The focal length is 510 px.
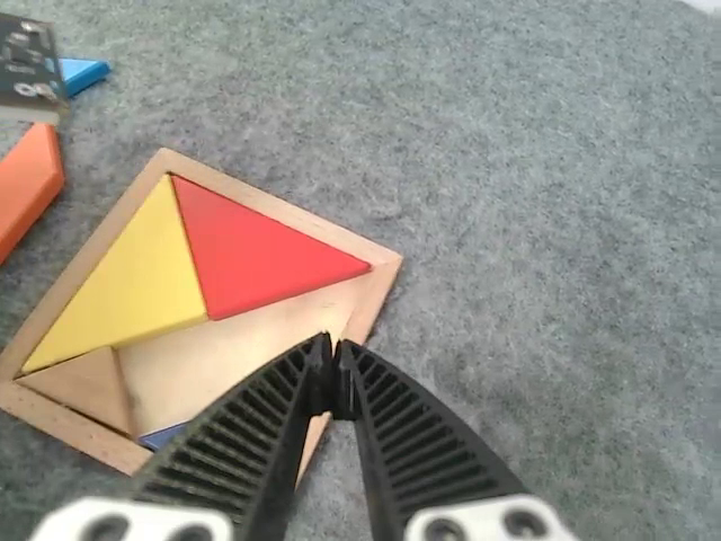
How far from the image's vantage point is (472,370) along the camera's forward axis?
0.21 m

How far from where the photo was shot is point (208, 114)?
24.8 centimetres

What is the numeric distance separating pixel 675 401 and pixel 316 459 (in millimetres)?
153

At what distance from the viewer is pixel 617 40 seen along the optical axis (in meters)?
0.29

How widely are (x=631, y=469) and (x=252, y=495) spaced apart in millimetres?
179

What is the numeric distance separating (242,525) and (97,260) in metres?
0.17

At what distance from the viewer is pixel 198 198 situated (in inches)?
8.72

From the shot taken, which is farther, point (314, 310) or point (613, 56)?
point (613, 56)

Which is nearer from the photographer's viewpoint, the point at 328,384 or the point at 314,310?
the point at 328,384

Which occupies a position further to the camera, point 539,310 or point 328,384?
point 539,310

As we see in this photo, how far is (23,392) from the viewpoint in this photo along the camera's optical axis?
186mm

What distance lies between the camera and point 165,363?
0.656 ft

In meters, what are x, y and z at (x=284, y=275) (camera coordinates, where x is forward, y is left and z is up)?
(0.211, 0.036, -0.002)

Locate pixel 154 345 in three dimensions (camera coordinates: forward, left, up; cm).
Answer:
(20.2, 8.6, -2.9)

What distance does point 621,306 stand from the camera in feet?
0.76

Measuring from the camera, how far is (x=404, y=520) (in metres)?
0.08

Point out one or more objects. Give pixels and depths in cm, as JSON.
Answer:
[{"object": "red triangle", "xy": [254, 254], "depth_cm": 21.4}, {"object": "wood-coloured triangle", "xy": [79, 384], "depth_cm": 18.9}, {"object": "yellow triangle", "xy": [130, 287], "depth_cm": 20.4}]

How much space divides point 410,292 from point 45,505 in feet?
0.52
